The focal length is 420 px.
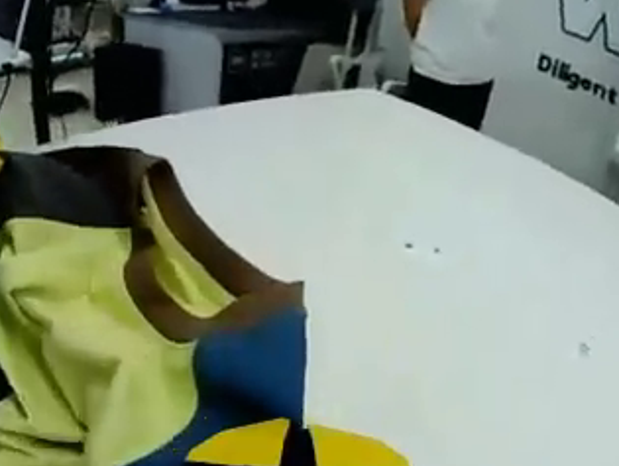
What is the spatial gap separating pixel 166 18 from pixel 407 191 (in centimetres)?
223.3

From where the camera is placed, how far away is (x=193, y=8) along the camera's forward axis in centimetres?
244.1

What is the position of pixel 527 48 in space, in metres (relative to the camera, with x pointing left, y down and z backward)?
(-1.326, -1.107, -2.082)

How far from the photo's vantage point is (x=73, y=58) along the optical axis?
3.27 meters

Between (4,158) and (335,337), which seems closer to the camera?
(4,158)

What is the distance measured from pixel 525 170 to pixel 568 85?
1789mm

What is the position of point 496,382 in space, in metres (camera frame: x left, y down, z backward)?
(-0.158, 0.125, -0.308)

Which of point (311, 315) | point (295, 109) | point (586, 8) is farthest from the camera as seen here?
point (586, 8)

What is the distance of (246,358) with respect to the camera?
0.494 ft

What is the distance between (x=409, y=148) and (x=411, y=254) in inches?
13.75

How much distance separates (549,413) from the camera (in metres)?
0.28

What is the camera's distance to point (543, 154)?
7.309ft

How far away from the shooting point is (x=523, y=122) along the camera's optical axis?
2254 mm

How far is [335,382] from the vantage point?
28.8 cm

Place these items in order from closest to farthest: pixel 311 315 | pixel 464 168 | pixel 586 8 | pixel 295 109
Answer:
pixel 311 315
pixel 464 168
pixel 295 109
pixel 586 8

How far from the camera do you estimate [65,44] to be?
337.8 cm

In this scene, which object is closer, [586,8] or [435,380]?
[435,380]

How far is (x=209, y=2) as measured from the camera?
251.8 cm

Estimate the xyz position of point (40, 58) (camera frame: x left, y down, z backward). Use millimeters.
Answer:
(517, -342, -630)

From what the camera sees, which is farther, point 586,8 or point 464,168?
point 586,8

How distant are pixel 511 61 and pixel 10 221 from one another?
8.699ft

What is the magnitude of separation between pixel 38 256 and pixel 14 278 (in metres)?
0.02

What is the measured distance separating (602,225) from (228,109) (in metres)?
0.74
